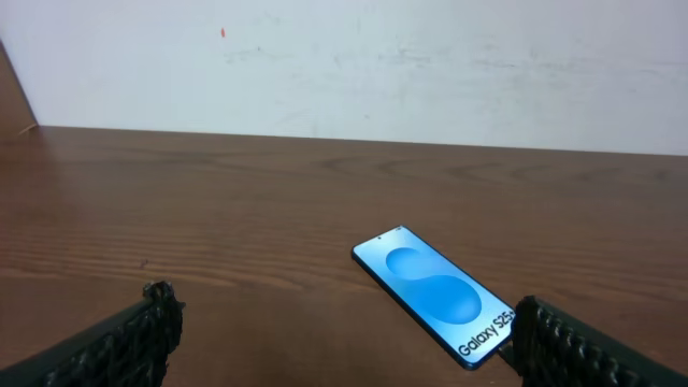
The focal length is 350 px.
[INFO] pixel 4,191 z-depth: 428 millimetres
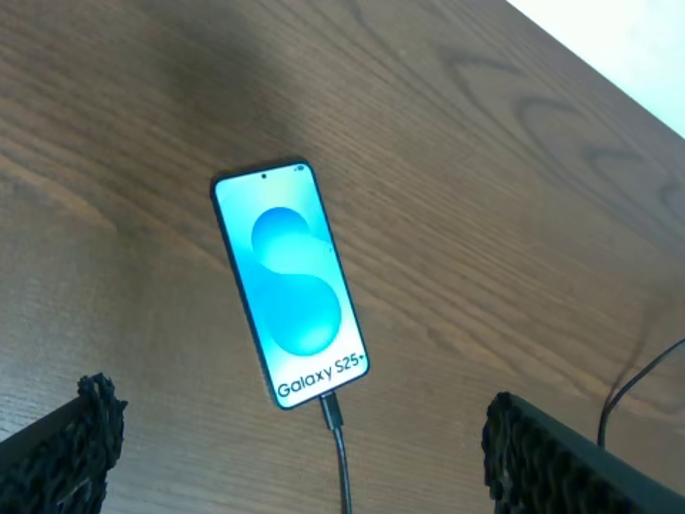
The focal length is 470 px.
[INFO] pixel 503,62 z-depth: 457 millimetres
